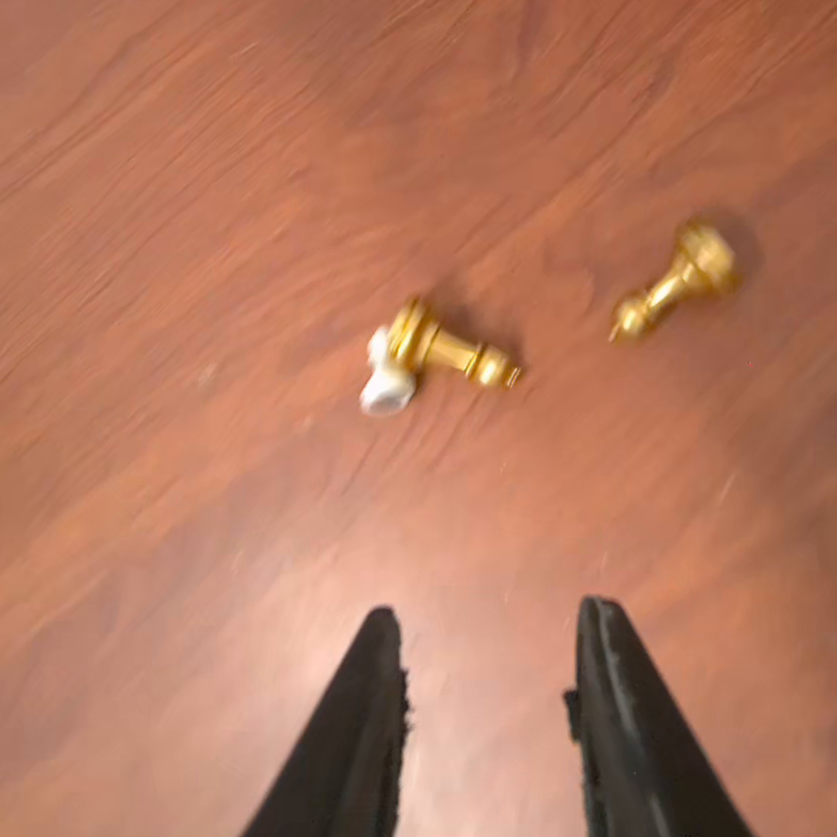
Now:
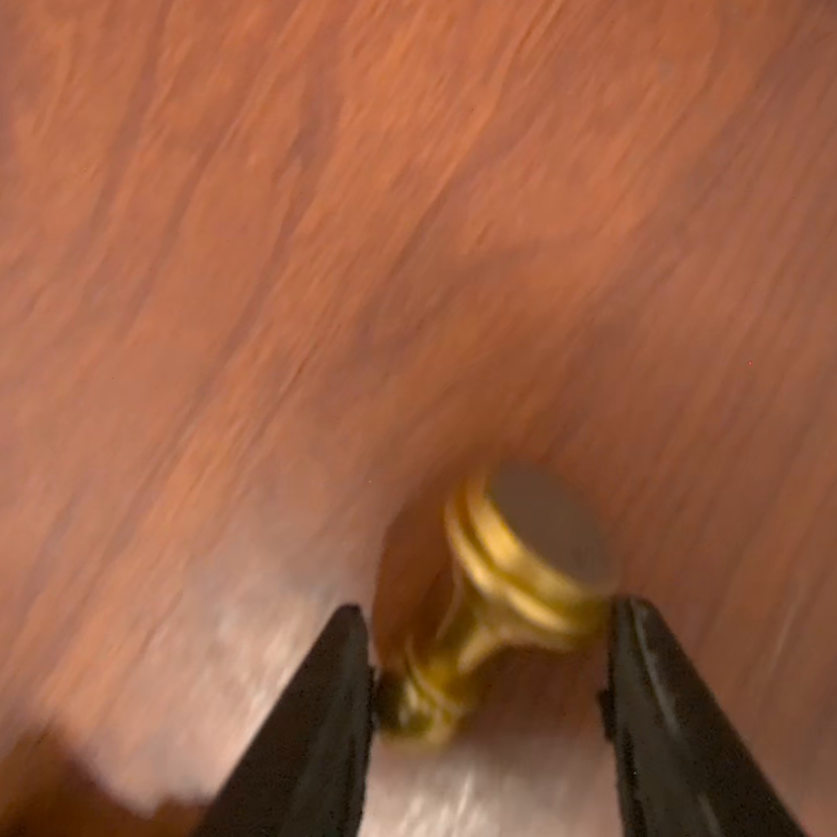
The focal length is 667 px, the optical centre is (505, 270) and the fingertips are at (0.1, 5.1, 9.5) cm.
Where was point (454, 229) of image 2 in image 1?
[707, 140]
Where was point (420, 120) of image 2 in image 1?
[709, 90]
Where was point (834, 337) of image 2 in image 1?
out of view
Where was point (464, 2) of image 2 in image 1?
[743, 49]
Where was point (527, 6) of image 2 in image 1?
[773, 57]
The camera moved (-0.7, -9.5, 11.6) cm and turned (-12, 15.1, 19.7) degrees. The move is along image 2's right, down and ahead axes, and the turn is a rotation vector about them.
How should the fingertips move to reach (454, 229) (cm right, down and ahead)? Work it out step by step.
Same point in image 1: (707, 140)
Lens distortion: small
With the camera's turn undone = (707, 140) rotated by (12, -15.1, -19.7) degrees = (454, -38)
Disparity in y = -38 - 229 = -267 px
Pixels from centre = -38 - 270 = -308 px
Depth = (focal length * move down - pixels from centre * move ahead) / disparity = (667 * (-9.5) - (-308) * 11.6) / (-267) = (-6336.5 - (-3572.8)) / (-267) = -2763.7 / (-267) = 10.4 cm
Right of the camera = (x - centre x) * depth / focal length = (454 - 505) * 10.4 / 667 = -0.8 cm
Down from the camera = (y - centre y) * depth / focal length = (229 - 270) * 10.4 / 667 = -0.6 cm
Offset = (right, down, depth) - fingertips = (-0.8, -0.6, 10.4) - (0.1, 5.1, 9.5) = (-0.9, -5.7, 0.9) cm
Between the fingers? no
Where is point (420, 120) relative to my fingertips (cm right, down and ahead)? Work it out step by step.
Same point in image 1: (709, 90)
Lens distortion: small
With the camera's turn undone = (709, 90) rotated by (12, -15.1, -19.7) degrees = (439, -93)
Disparity in y = -93 - 120 = -213 px
Pixels from centre = -93 - 270 = -363 px
Depth = (focal length * move down - pixels from centre * move ahead) / disparity = (667 * (-9.5) - (-363) * 11.6) / (-213) = (-6336.5 - (-4210.8)) / (-213) = -2125.7 / (-213) = 10.0 cm
Right of the camera ≈ -1.3 cm
Down from the camera ≈ -2.1 cm
Offset = (right, down, depth) - fingertips = (-1.3, -2.1, 10.0) - (0.1, 5.1, 9.5) = (-1.4, -7.2, 0.5) cm
Between the fingers? no
